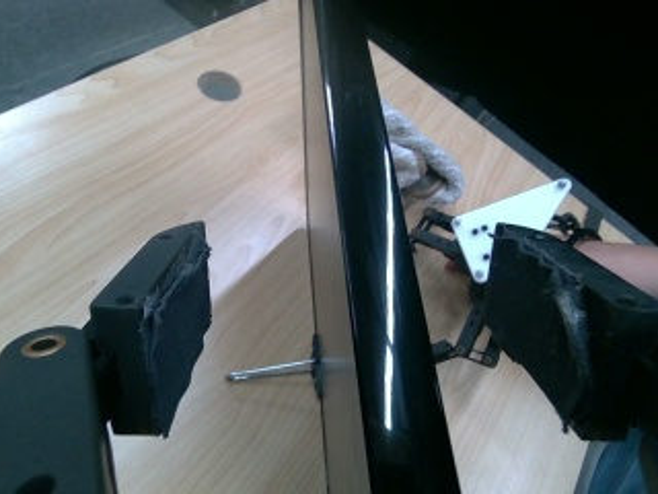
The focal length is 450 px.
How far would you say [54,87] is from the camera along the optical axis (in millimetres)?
1212

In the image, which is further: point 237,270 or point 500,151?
point 500,151

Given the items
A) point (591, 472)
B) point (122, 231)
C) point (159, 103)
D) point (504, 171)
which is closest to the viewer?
point (122, 231)

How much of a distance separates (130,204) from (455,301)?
0.321m

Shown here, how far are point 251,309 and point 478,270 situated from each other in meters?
0.183

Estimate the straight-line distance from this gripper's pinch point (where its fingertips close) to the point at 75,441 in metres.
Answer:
0.073

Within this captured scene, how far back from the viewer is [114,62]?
1.325 m

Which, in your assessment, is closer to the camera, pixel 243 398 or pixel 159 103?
pixel 243 398

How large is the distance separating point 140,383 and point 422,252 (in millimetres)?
418

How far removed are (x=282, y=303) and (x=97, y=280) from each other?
0.498 ft

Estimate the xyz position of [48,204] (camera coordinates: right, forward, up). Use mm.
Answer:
(-238, 363, 36)

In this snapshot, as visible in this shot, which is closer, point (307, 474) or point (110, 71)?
point (307, 474)

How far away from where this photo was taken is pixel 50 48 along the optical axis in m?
1.273

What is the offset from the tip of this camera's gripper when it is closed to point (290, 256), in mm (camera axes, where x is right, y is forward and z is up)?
(-39, 303, -7)

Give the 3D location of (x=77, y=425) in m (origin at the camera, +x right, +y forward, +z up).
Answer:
(-0.031, 0.052, -0.022)

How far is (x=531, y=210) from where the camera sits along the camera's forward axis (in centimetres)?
32.8

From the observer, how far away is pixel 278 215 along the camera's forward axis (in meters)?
0.433

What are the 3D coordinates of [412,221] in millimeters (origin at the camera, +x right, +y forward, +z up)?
(88, 483, 27)

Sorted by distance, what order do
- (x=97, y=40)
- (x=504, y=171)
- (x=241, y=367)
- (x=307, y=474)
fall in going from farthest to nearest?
(x=97, y=40), (x=504, y=171), (x=241, y=367), (x=307, y=474)

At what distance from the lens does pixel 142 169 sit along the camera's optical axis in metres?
0.410

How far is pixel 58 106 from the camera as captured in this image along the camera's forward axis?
16.34 inches

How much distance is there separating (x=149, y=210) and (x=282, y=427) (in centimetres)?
21.7

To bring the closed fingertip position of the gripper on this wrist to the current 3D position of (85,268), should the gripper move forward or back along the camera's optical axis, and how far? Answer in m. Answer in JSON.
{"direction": "forward", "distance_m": 0.235}

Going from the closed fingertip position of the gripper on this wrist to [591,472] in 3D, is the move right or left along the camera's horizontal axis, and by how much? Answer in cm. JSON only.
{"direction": "right", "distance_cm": 22.4}

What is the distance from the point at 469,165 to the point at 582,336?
51.6 centimetres

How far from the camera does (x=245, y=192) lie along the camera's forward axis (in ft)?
1.423

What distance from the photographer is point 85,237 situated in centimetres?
36.0
